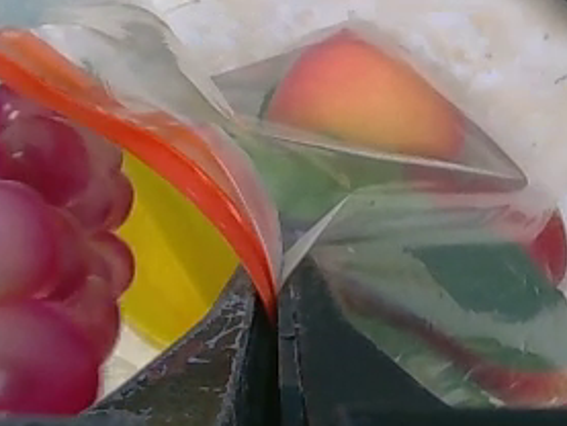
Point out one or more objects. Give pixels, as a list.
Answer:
- clear bag (434, 246)

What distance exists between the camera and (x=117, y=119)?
12.2cm

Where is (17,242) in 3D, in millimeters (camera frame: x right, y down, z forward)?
(-31, 3, 94)

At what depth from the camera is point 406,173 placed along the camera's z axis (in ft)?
1.123

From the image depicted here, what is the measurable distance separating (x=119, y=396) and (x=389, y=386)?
28 mm

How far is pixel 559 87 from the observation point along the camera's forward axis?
369mm

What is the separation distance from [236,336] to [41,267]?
2.5 centimetres

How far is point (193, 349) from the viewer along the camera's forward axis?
0.316ft

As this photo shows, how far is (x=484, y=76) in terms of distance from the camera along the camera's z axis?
0.373 metres

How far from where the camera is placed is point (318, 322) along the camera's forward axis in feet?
0.343

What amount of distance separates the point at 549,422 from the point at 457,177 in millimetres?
324

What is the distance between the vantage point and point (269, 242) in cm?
12.5

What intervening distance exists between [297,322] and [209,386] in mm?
22

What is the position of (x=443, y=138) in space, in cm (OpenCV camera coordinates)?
(7.2, -3.4, 35.8)

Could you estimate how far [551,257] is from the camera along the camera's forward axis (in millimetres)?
351
